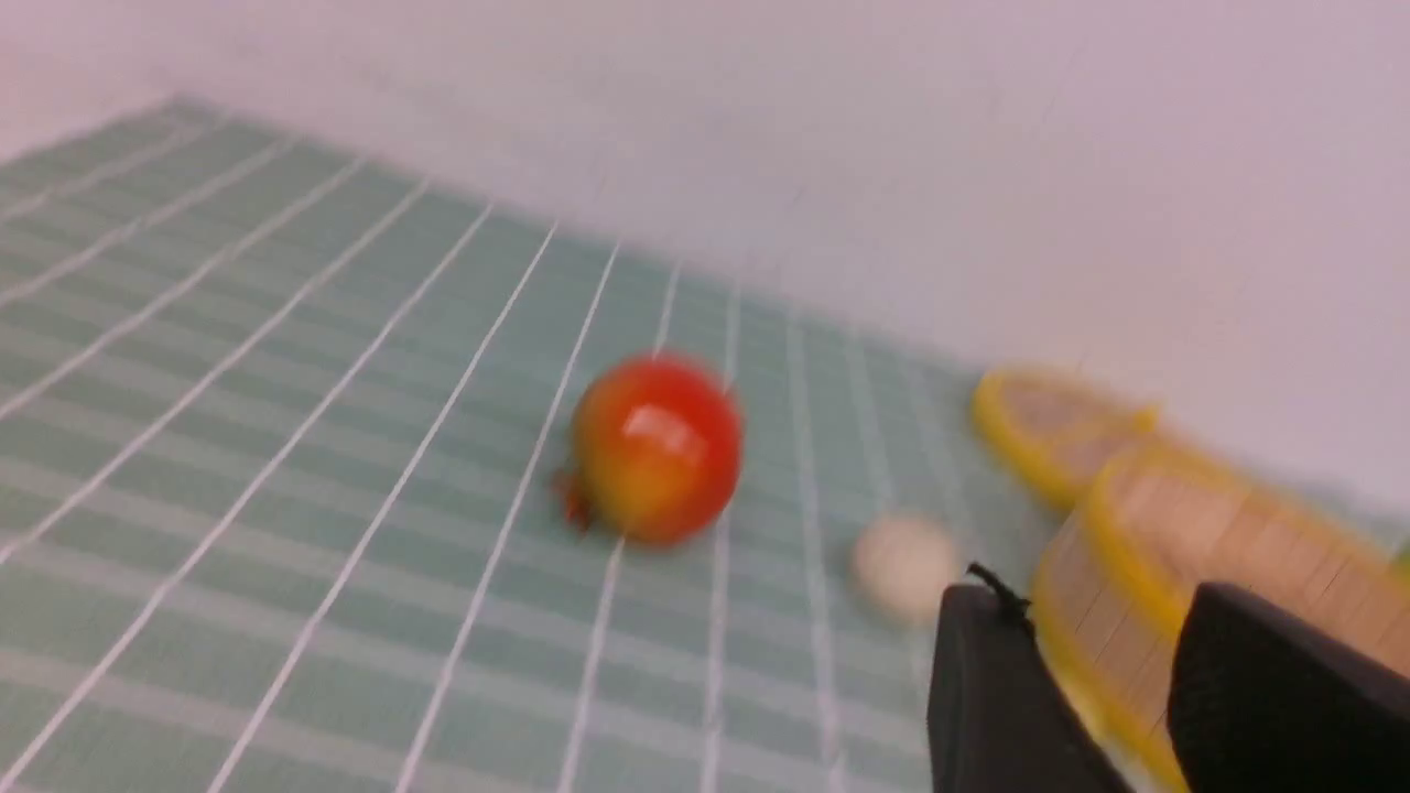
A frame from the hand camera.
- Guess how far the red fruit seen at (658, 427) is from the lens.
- I'd say 40.5 centimetres.
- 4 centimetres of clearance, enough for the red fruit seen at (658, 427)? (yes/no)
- no
